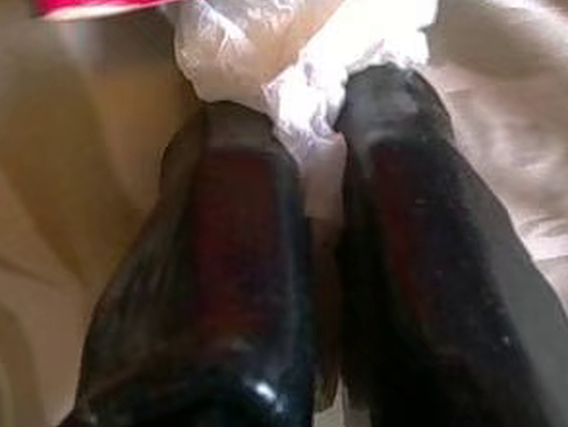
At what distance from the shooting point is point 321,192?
0.078 m

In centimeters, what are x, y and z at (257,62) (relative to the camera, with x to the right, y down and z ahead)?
(-0.3, -1.6, 8.1)

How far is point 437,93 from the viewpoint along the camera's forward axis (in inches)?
3.80

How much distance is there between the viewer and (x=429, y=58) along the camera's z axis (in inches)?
3.89

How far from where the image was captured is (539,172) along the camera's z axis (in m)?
0.101

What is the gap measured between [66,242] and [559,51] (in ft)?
0.221

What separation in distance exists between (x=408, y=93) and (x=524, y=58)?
2.1 centimetres

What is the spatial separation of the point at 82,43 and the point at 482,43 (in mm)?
48

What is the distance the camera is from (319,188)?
78mm

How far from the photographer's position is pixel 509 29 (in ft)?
0.301

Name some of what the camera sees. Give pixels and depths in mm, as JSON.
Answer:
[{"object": "crumpled white tissue", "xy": [296, 39], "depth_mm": 79}]

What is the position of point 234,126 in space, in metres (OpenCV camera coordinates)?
(-0.005, -0.009, 0.078)

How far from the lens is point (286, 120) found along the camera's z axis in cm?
7.9

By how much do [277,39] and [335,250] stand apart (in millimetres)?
22

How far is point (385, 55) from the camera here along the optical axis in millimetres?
86
